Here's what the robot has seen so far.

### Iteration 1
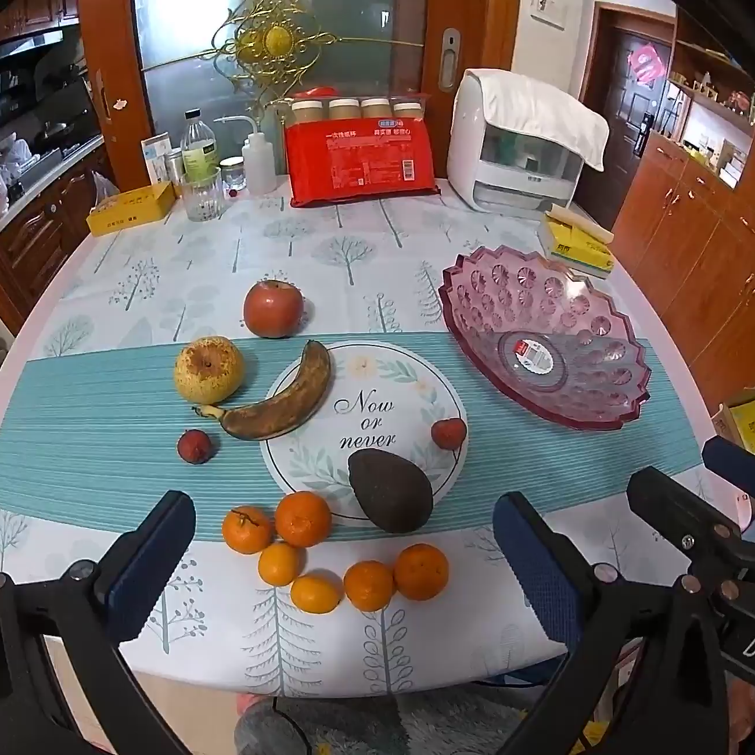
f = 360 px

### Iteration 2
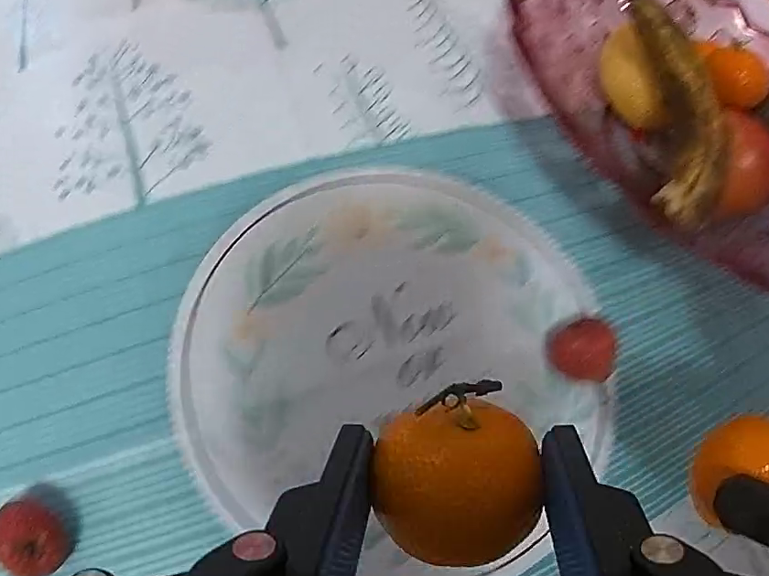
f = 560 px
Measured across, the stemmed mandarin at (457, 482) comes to 3.7 cm.
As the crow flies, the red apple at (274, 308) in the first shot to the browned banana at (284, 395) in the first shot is 10.3 cm.
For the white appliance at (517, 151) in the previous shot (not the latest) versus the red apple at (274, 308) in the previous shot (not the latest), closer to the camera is the red apple.
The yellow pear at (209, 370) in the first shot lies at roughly 31.5 cm from the camera.
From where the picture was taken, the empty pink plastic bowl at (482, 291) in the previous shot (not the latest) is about 40.6 cm away.
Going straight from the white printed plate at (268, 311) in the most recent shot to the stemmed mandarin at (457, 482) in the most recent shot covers 15.6 cm.
